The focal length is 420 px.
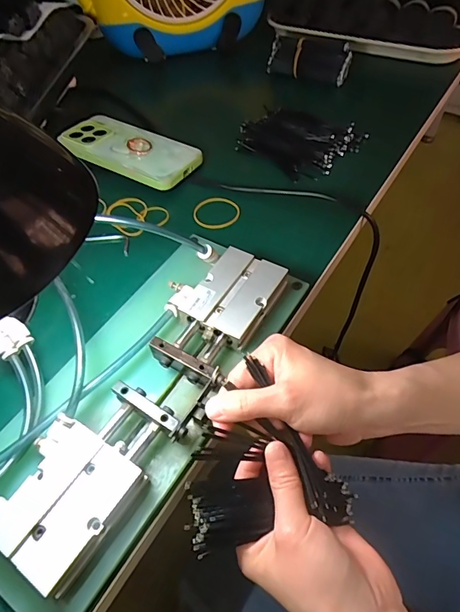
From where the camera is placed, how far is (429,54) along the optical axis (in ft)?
1.808

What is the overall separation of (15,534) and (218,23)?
0.644 meters

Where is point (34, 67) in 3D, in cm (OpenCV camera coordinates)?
(-21.6, -26.4, 46.2)

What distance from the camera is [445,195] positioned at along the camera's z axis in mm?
1529

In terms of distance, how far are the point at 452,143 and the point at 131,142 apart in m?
1.585

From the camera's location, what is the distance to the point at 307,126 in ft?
1.563

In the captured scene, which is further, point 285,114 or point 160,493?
point 285,114

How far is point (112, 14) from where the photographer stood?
561mm

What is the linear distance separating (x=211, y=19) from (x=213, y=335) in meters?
0.499

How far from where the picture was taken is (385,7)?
0.555 meters

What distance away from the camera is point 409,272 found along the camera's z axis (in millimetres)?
1343

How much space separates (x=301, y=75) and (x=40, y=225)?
51.1cm

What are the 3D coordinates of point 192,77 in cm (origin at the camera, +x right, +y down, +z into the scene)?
(-5.8, -35.3, 64.6)

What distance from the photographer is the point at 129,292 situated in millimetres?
362

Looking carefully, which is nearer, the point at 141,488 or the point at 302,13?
the point at 141,488

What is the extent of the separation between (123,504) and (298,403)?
11.9 centimetres

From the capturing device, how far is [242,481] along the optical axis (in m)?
0.262

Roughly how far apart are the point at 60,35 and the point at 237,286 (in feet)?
1.399

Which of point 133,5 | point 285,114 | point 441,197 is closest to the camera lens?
point 285,114

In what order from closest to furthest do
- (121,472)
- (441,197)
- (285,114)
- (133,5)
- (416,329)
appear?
(121,472) → (285,114) → (133,5) → (416,329) → (441,197)

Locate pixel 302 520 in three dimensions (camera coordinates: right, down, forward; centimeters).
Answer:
(4.1, 12.2, 23.6)

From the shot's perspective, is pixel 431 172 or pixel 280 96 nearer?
pixel 280 96

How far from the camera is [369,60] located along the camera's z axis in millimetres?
603
